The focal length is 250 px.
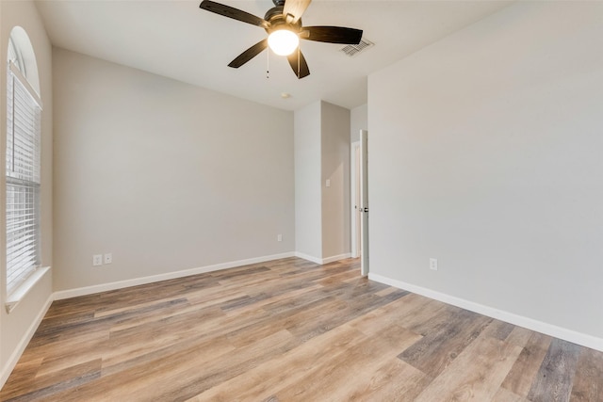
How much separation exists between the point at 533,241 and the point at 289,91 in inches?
133

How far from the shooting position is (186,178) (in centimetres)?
357

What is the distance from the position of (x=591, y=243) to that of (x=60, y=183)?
481cm

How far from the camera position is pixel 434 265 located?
2.72 meters

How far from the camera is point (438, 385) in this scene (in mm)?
1506

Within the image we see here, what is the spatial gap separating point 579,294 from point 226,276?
3.56 meters

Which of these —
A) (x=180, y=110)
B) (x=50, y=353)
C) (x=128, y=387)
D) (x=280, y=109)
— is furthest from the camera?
(x=280, y=109)

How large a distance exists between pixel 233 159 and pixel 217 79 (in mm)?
1151

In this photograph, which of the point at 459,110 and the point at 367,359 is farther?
the point at 459,110

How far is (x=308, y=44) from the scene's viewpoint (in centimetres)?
265

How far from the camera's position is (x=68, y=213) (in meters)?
2.79

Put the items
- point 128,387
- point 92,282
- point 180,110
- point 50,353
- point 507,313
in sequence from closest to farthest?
point 128,387 → point 50,353 → point 507,313 → point 92,282 → point 180,110

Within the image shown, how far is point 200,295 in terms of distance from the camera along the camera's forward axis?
290 centimetres

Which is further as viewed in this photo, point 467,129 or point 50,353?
point 467,129

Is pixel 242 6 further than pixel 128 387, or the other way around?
pixel 242 6

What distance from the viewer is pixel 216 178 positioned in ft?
12.6

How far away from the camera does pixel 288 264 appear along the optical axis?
4191 millimetres

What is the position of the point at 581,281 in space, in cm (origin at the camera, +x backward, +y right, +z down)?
(-189, 208, 59)

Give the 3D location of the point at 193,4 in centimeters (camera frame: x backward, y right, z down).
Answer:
(-212, -90, -164)

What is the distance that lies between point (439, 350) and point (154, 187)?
3495 millimetres

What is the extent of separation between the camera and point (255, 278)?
11.4ft

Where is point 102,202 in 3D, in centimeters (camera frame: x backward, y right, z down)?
(-297, -232, 2)

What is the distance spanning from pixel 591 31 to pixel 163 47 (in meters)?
3.69
